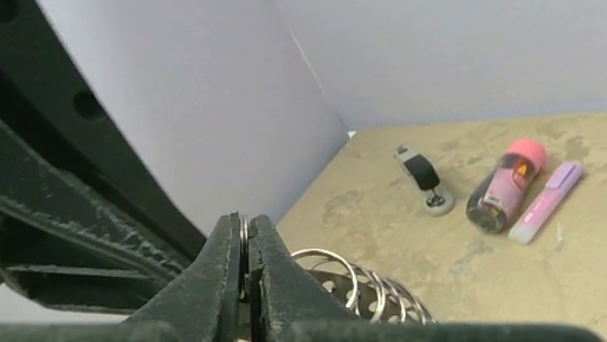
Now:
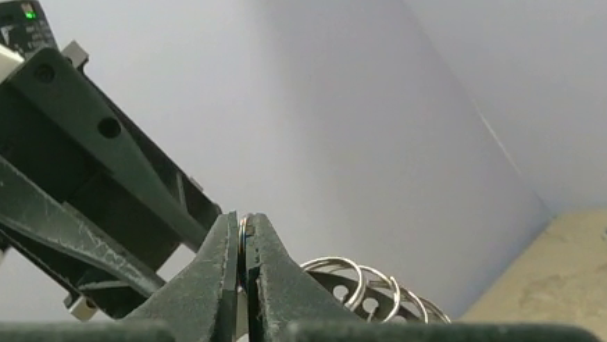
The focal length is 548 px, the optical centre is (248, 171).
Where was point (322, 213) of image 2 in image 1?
[134, 135]
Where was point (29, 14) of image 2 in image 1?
moved
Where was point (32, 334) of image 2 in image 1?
on the gripper
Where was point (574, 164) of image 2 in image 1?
[371, 86]
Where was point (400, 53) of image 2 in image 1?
out of view
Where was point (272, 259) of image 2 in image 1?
on the gripper
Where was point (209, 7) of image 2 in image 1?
out of view
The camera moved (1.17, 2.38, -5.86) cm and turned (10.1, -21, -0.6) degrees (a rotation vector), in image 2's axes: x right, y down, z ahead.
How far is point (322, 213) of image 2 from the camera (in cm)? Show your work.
Match in image 1: (134, 135)
Lens distortion: small
Corrected for the turn = (134, 135) rotated by (-10.1, 21, 0.6) degrees = (338, 233)
Disparity in y = 233 - 213 = 20 px
Pixels from centre = 233 - 171 = 62 px
Depth = (focal length × move down - pixels from centre × move ahead) / disparity = (548 × 2.38 - 62 × (-5.86)) / 20 = (1304.24 - (-363.32)) / 20 = 1667.56 / 20 = 83.4 cm
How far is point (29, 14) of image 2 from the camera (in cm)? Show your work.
Match in image 1: it moved, so can't triangulate
Depth ≈ 29.0 cm
